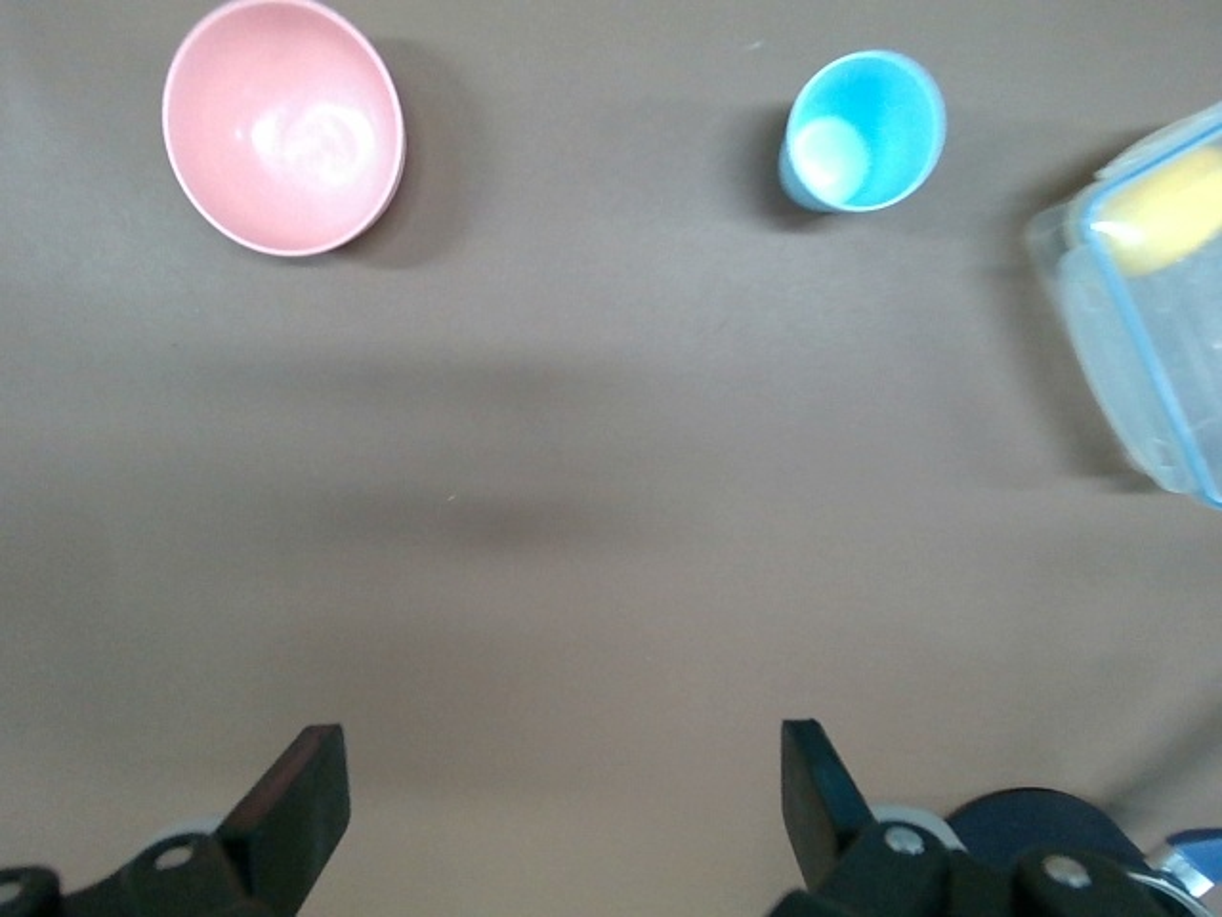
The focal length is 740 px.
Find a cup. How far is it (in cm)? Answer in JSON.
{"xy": [867, 119], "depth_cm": 42.1}
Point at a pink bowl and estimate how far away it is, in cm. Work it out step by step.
Location: (281, 115)
Edges: (163, 127), (401, 127)
Apparent size = 401 - 163 = 238 px
True size: about 13.2 cm
Distance from the camera = focal length * true size / apparent size = 740 * 13.2 / 238 = 41.0 cm
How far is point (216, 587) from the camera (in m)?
0.514
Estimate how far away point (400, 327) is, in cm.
47.3
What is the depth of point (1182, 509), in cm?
48.1
